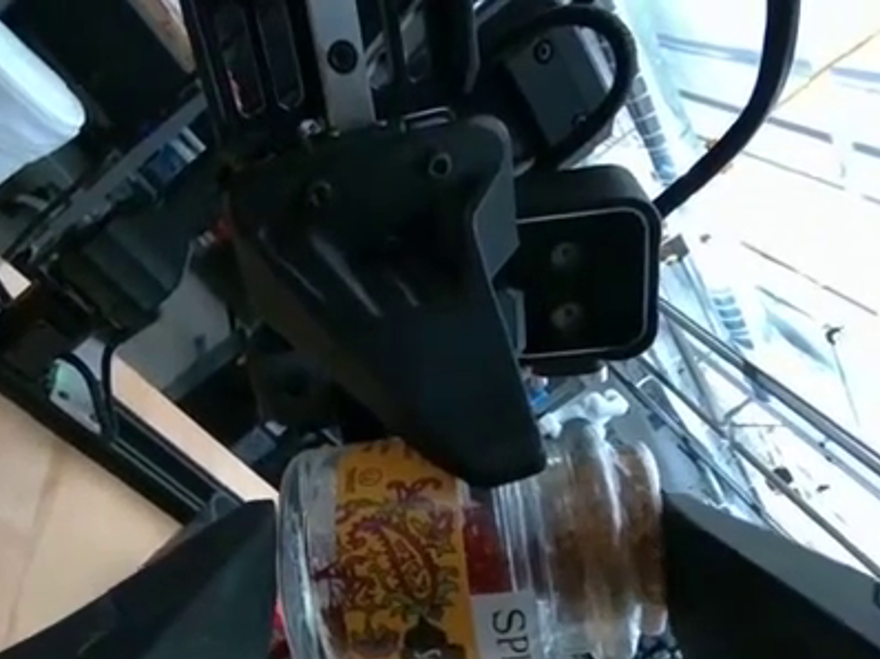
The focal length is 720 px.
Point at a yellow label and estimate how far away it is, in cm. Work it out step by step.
Position in the image: (401, 604)
Edges: (333, 571), (465, 560)
Apparent size = sqrt((465 - 333)**2 + (571 - 560)**2) = 132 px
Physical size ~ 1.9 cm
Depth = focal length * physical size / apparent size = 720 * 1.9 / 132 = 10.4 cm
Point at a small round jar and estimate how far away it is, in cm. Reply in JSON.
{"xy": [456, 582], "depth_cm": 10.0}
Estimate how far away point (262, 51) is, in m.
0.145
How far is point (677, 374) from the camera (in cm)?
532.2
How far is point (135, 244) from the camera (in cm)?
49.4
